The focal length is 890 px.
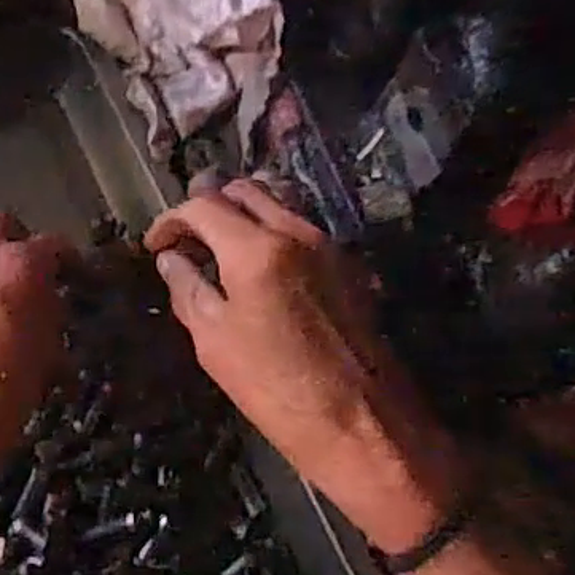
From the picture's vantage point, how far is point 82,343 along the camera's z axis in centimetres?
42.4

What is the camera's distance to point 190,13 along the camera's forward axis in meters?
0.41

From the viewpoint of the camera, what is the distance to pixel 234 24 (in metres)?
0.40

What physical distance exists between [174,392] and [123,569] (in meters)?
0.09

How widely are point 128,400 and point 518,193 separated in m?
0.20

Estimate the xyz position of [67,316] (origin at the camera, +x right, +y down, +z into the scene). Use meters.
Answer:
(-0.109, 0.014, 0.429)

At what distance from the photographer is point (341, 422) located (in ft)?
0.99

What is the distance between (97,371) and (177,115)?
0.429 ft

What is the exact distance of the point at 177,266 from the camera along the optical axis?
35.4 centimetres

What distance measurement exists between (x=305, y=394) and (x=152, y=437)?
126 millimetres

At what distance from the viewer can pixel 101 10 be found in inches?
17.02

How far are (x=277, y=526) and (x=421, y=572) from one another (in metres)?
0.12

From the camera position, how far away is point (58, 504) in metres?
0.38

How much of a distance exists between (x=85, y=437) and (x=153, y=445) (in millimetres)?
32

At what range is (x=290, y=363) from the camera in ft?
1.01

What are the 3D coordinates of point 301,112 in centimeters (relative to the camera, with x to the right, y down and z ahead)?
(0.5, -8.1, 41.1)

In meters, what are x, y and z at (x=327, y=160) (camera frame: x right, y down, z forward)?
(0.016, -0.057, 0.403)

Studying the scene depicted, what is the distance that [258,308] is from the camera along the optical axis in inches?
12.36
